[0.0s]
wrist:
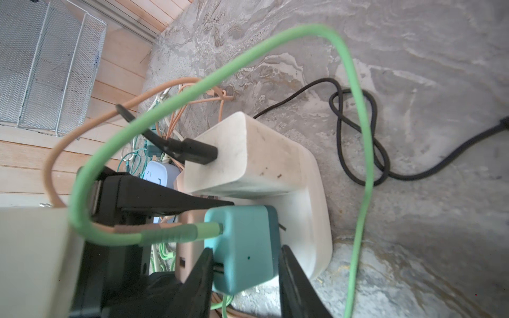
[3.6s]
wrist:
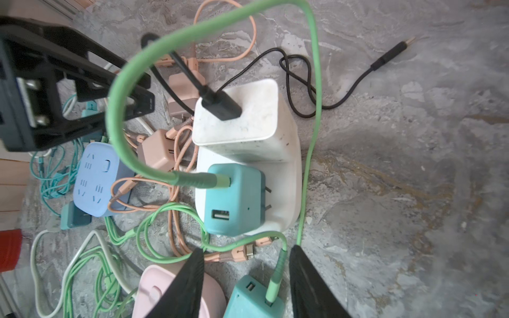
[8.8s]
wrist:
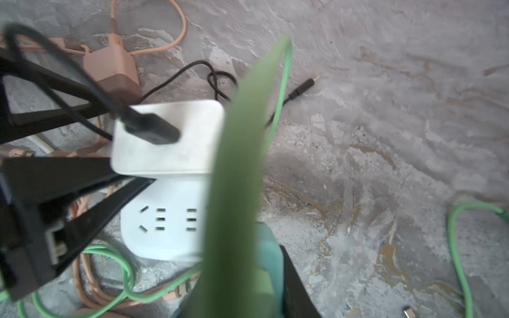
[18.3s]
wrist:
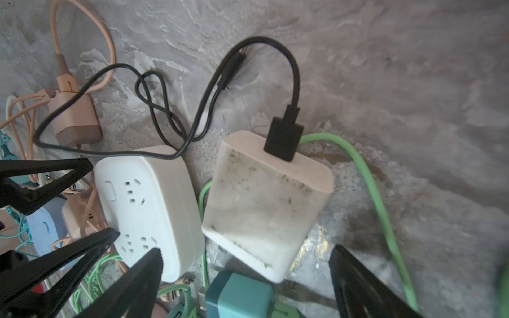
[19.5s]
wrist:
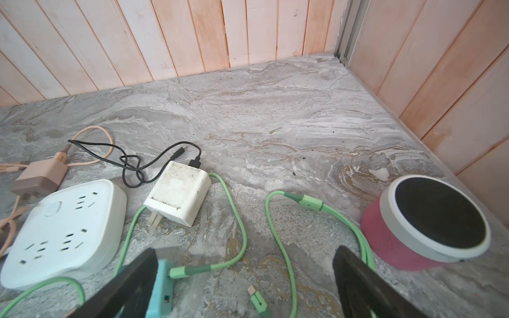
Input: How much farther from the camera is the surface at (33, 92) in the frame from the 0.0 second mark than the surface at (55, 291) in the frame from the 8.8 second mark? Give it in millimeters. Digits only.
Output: 324
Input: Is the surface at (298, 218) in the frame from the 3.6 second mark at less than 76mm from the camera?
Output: no
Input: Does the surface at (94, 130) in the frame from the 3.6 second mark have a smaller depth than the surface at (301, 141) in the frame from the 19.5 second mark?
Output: yes
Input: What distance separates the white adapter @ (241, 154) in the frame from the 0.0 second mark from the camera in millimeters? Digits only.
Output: 76
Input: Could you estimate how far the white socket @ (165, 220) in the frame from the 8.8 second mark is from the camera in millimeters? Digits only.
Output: 136
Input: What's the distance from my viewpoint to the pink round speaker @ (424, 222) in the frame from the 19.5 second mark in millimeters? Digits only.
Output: 132
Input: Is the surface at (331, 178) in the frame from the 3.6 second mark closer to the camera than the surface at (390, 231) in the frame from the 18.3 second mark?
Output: no
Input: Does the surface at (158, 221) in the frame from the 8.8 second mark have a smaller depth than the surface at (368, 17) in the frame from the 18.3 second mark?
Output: no
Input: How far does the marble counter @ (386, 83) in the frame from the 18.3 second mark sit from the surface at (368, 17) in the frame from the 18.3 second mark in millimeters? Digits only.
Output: 28
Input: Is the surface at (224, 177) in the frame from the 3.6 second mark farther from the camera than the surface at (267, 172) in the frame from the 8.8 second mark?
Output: no
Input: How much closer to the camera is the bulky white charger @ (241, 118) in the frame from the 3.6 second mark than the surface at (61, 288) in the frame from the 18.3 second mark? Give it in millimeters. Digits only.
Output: 43
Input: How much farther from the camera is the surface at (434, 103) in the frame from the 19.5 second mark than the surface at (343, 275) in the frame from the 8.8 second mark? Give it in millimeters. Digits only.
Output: 131
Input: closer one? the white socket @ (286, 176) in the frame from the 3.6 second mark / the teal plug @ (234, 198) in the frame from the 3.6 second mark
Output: teal plug
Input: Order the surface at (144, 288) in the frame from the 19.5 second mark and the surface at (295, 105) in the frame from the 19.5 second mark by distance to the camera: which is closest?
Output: surface at (144, 288) in the frame from the 19.5 second mark
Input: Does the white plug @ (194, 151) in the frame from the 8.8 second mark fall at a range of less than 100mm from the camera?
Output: yes
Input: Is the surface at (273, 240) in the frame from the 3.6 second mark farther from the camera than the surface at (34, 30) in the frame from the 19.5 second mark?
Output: no
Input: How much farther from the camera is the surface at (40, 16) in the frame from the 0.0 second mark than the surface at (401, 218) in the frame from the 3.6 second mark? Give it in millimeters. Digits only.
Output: 349
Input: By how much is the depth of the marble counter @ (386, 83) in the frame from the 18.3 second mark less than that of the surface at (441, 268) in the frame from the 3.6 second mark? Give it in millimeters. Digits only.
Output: 33
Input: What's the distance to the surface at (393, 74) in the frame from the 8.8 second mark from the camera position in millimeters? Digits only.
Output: 158
